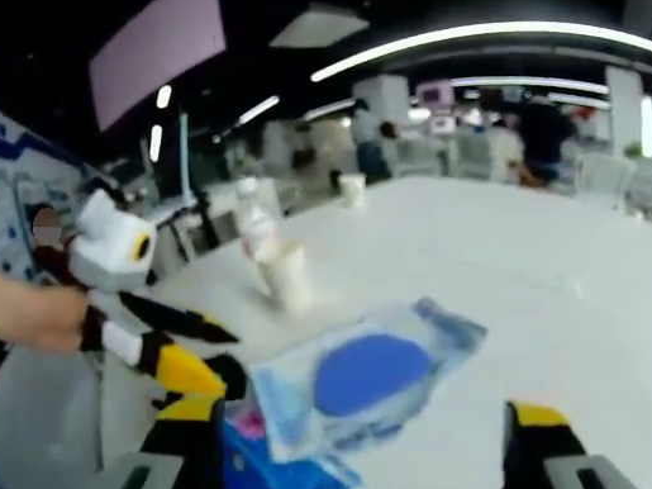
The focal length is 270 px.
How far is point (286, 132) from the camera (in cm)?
405.0
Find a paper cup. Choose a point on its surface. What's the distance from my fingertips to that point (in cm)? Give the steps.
Where the fingertips would meet: at (382, 394), depth ≈ 12.8 cm
Paper cup: at (284, 269), depth ≈ 32.0 cm
Forward = object depth − fingertip depth = 32.0 − 12.8 = 19.2 cm
Right of the fingertips ≈ -10.3 cm
Down from the fingertips ≈ -7.4 cm
Distance = √(forward² + right² + down²) = √(19.2² + (-10.3)² + (-7.4)²) = 23.0 cm
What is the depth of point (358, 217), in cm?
67.0
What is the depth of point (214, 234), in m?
0.82
